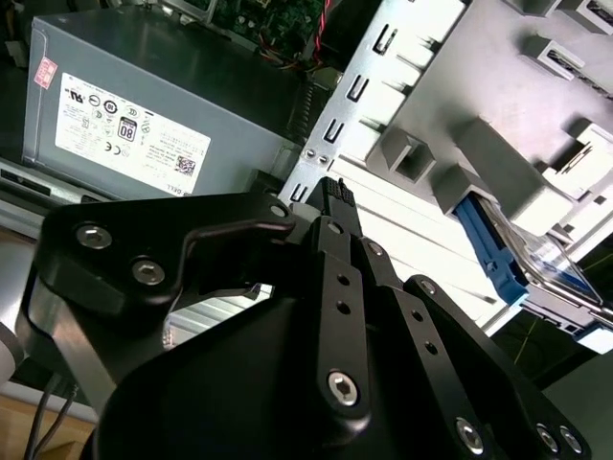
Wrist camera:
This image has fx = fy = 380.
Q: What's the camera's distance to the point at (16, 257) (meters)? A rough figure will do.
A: Roughly 0.43 m from the viewpoint.
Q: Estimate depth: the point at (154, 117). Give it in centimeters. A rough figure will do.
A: Looks like 20 cm.
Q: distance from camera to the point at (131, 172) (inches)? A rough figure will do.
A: Roughly 8 in.
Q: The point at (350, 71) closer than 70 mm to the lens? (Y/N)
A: N
